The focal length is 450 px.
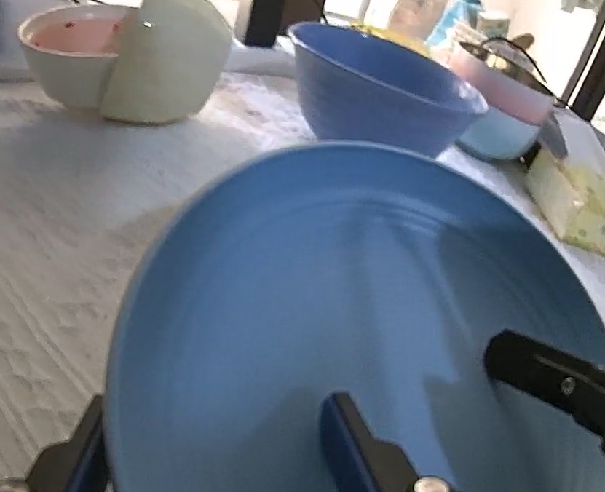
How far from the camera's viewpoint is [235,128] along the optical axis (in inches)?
13.22

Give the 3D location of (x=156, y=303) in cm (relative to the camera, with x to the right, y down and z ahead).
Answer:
(-3.6, 1.4, 10.7)

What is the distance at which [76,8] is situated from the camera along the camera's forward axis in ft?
0.95

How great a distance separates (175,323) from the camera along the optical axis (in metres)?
0.11

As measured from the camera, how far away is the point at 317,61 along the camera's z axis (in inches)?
10.99

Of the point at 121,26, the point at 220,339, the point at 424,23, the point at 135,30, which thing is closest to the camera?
the point at 220,339

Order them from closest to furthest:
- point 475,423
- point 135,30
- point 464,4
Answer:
point 475,423
point 135,30
point 464,4

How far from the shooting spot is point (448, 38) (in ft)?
1.83

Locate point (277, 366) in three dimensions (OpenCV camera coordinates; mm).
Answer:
(-7, 35, 126)

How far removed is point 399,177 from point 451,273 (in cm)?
4.3

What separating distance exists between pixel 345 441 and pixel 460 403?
6.7 centimetres

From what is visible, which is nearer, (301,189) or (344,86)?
(301,189)

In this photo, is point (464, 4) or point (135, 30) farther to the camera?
point (464, 4)

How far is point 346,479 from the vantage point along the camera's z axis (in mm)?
93

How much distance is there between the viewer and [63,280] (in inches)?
7.16

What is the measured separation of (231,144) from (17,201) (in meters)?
0.16

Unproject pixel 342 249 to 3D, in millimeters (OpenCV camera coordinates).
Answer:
(14, 1, 161)

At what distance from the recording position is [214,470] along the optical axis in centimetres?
9.8

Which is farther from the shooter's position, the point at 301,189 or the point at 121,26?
the point at 121,26

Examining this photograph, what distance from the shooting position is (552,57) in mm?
1998

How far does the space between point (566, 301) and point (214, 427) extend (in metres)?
0.16

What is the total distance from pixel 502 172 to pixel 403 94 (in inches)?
9.53

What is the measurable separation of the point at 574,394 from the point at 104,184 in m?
0.25
